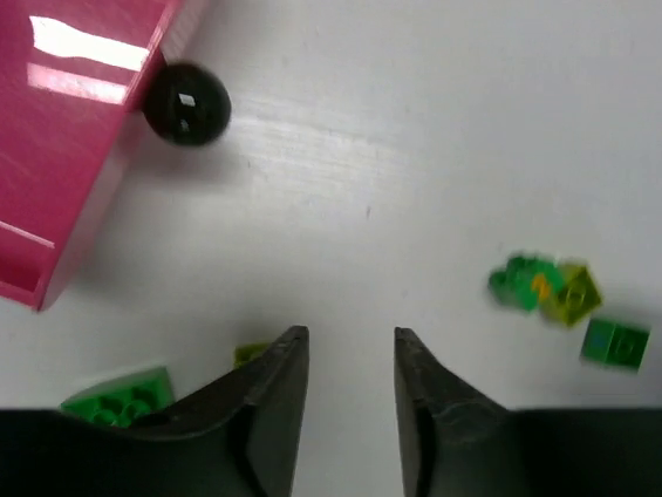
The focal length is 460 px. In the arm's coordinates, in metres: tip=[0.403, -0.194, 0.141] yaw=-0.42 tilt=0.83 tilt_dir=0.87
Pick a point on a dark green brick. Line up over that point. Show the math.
Dark green brick: at (117, 399)
Spot straight below the gripper: (297, 295)
Error right in the image ≈ -0.095 m
Error up in the image ≈ -0.049 m
Image right, in the arm's axes = (cos(yaw), sin(yaw)) = (cos(-0.42), sin(-0.42)) = (0.913, -0.408)
Image up, in the arm's axes = (-sin(yaw), cos(yaw)) = (0.408, 0.913)
Move = error right × image right + error up × image up = -0.095 × (0.913, -0.408) + (-0.049) × (0.408, 0.913) = (-0.107, -0.006) m
Target = tip + move = (0.403, -0.194) + (-0.107, -0.006) = (0.296, -0.200) m
Length of the move = √((-0.107)² + (-0.006)²) = 0.107 m
Lined up before the move (within 0.02 m)? 0.107 ≥ 0.02, so no
